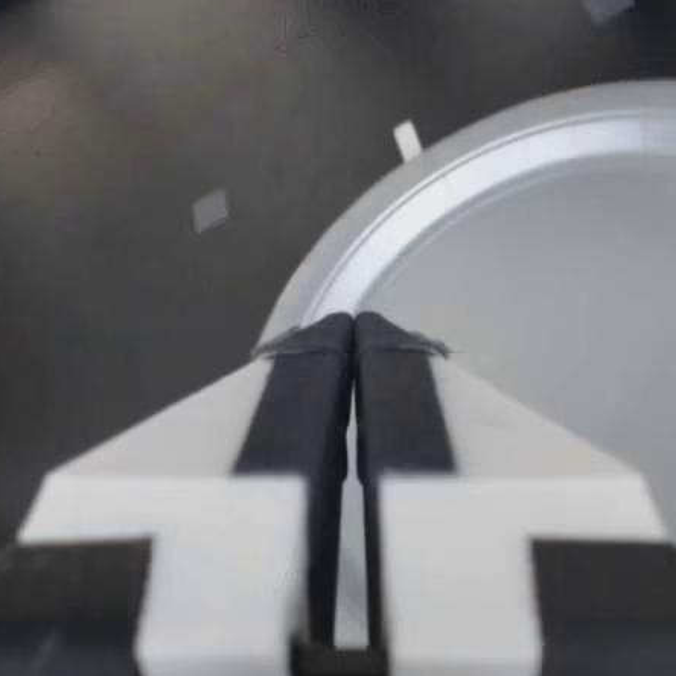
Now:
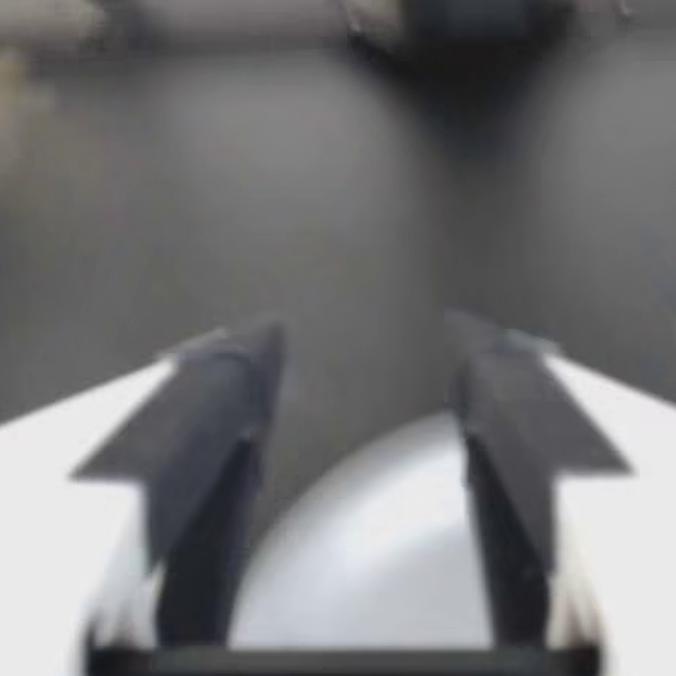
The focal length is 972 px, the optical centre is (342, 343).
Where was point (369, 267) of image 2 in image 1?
[282, 81]
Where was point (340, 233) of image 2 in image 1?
[248, 66]
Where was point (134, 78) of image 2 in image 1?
[34, 25]
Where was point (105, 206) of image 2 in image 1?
[40, 141]
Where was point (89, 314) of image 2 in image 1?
[51, 235]
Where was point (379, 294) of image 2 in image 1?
[298, 99]
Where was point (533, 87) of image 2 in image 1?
out of view
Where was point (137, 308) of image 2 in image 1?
[90, 210]
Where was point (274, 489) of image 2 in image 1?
[250, 303]
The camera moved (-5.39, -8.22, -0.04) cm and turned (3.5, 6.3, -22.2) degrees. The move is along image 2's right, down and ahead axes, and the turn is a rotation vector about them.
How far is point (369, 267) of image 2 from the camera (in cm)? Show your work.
In image 1: (282, 81)
Lens distortion: small
With the camera's turn undone = (282, 81) rotated by (-3.5, -6.3, 22.2) degrees = (270, 117)
Disparity in y = 117 - 267 = -150 px
Pixels from centre = 117 - 343 = -226 px
Depth = (focal length * move down - pixels from centre * move ahead) / disparity = (972 * (-8.22) - (-226) * (-0.04)) / (-150) = (-7989.84 - 9.04) / (-150) = -7998.88 / (-150) = 53.3 cm
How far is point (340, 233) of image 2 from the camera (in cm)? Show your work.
In image 1: (248, 66)
Lens distortion: small
With the camera's turn undone = (248, 66) rotated by (-3.5, -6.3, 22.2) degrees = (244, 90)
Disparity in y = 90 - 233 = -143 px
Pixels from centre = 90 - 343 = -253 px
Depth = (focal length * move down - pixels from centre * move ahead) / disparity = (972 * (-8.22) - (-253) * (-0.04)) / (-143) = (-7989.84 - 10.12) / (-143) = -7999.96 / (-143) = 55.9 cm
